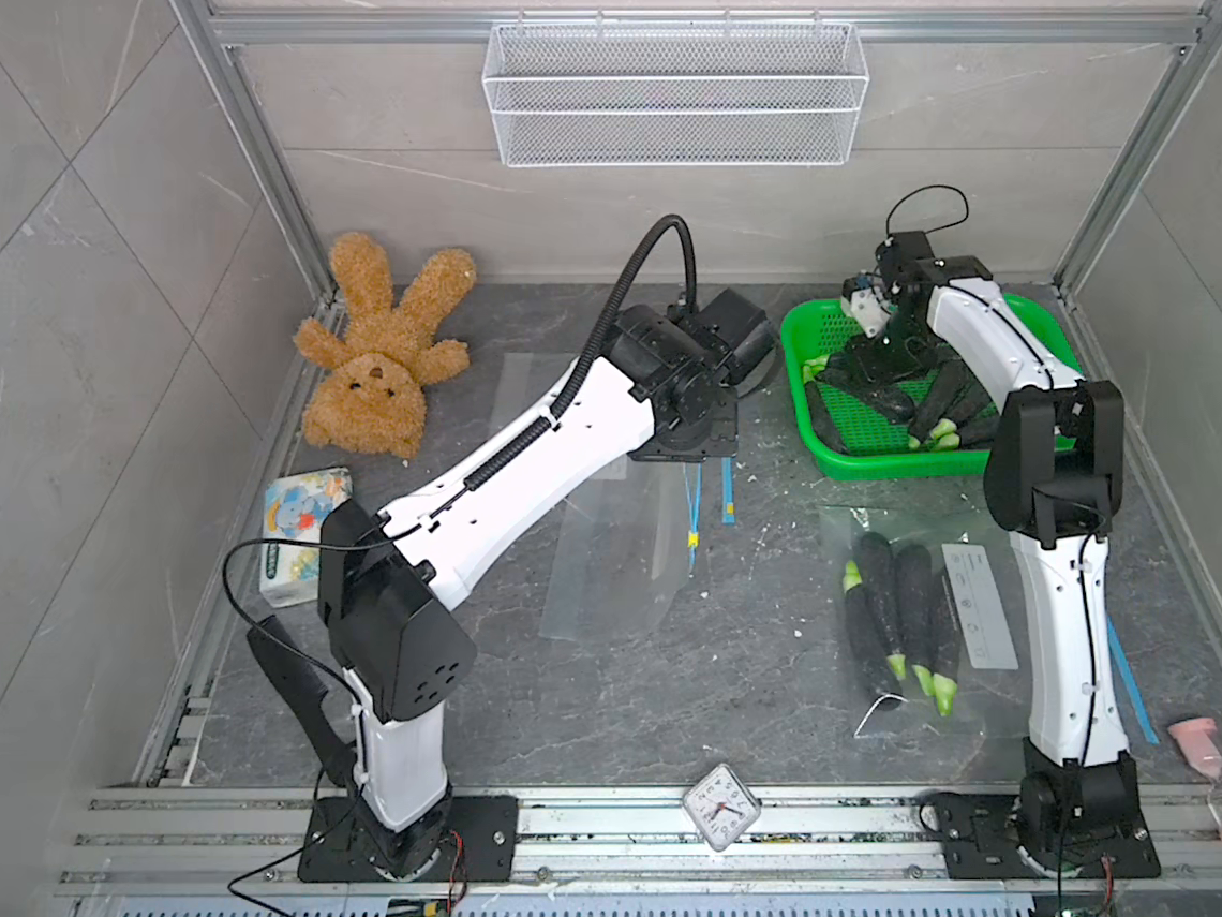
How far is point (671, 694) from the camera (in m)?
0.843
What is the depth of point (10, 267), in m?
0.674
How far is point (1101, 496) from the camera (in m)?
0.651
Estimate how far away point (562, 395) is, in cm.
51.9
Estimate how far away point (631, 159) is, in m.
0.965
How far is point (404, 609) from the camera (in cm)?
43.4
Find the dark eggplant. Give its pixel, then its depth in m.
(943, 645), 0.847 m
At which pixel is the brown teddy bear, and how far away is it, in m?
(377, 367), 0.991 m
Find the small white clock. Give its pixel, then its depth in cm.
(723, 808), 75.4 cm
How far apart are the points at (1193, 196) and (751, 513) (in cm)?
69.5
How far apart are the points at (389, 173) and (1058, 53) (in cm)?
90.5
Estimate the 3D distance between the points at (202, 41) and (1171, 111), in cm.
120.9
